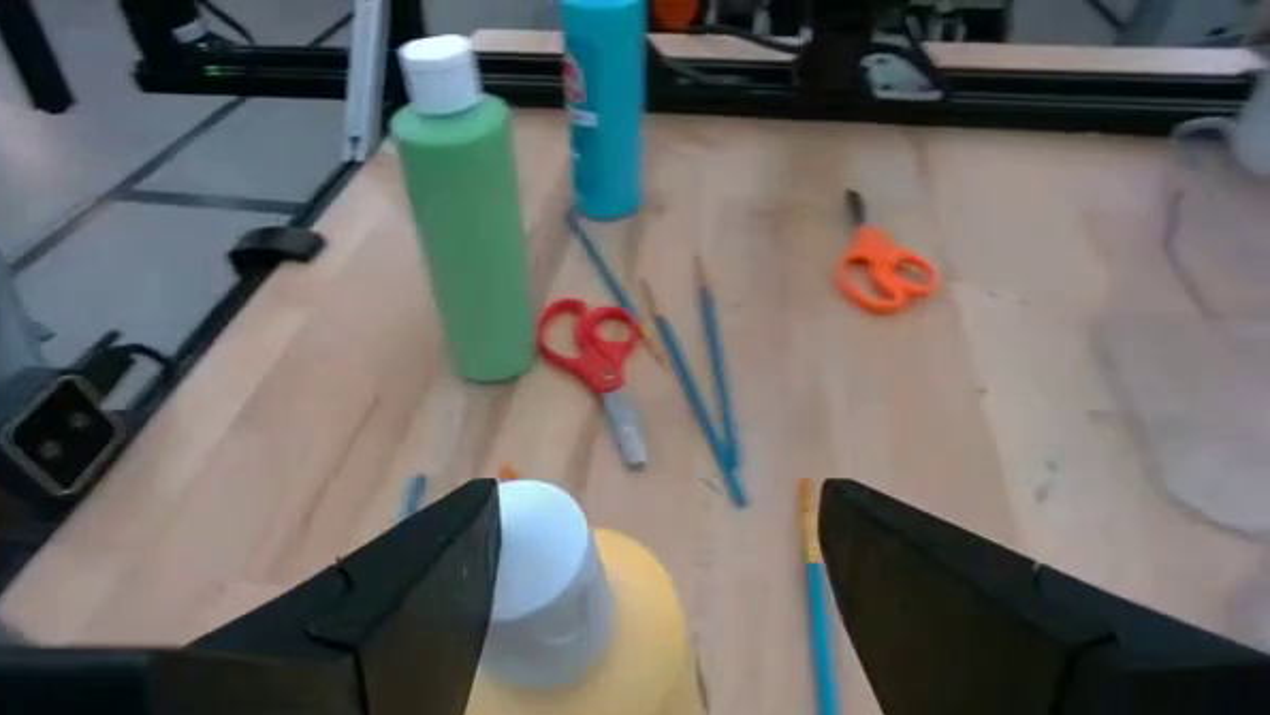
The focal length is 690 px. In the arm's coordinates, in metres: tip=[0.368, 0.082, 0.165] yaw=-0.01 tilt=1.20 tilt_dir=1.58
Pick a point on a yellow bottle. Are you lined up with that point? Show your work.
Yellow bottle: at (583, 703)
Spot straight below the gripper: below the image
Error right in the image ≈ -0.014 m
Error up in the image ≈ -0.012 m, ignoring height (the point only appears above the landing spot because of the viewpoint)
Image right, in the arm's axes = (cos(yaw), sin(yaw)) = (cos(-0.01), sin(-0.01)) = (1.000, -0.010)
Image up, in the arm's axes = (-sin(yaw), cos(yaw)) = (0.010, 1.000)
Move = error right * image right + error up * image up = -0.014 * (1.000, -0.010) + (-0.012) * (0.010, 1.000) = (-0.014, -0.012) m
New position = tip + move = (0.368, 0.082) + (-0.014, -0.012) = (0.354, 0.070) m
Length of the move = sqrt((-0.014)^2 + (-0.012)^2) = 0.018 m
Lined up (within 0.02 m)? 0.018 < 0.02, so yes
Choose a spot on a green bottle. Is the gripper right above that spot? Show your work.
Green bottle: at (451, 129)
Spot straight below the gripper: below the image
Error right in the image ≈ -0.067 m
Error up in the image ≈ 0.203 m
Image right, in the arm's axes = (cos(yaw), sin(yaw)) = (cos(-0.01), sin(-0.01)) = (1.000, -0.010)
Image up, in the arm's axes = (-sin(yaw), cos(yaw)) = (0.010, 1.000)
Move = error right * image right + error up * image up = -0.067 * (1.000, -0.010) + 0.203 * (0.010, 1.000) = (-0.065, 0.204) m
New position = tip + move = (0.368, 0.082) + (-0.065, 0.204) = (0.303, 0.286) m
Length of the move = sqrt((-0.065)^2 + 0.204^2) = 0.214 m
Lined up (within 0.02 m)? 0.214 >= 0.02, so no
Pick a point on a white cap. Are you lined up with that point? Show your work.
White cap: at (438, 56)
Spot straight below the gripper: below the image
Error right in the image ≈ -0.068 m
Error up in the image ≈ 0.210 m
Image right, in the arm's axes = (cos(yaw), sin(yaw)) = (cos(-0.01), sin(-0.01)) = (1.000, -0.010)
Image up, in the arm's axes = (-sin(yaw), cos(yaw)) = (0.010, 1.000)
Move = error right * image right + error up * image up = -0.068 * (1.000, -0.010) + 0.210 * (0.010, 1.000) = (-0.066, 0.211) m
New position = tip + move = (0.368, 0.082) + (-0.066, 0.211) = (0.302, 0.293) m
Length of the move = sqrt((-0.066)^2 + 0.211^2) = 0.221 m
Lined up (within 0.02 m)? 0.221 >= 0.02, so no
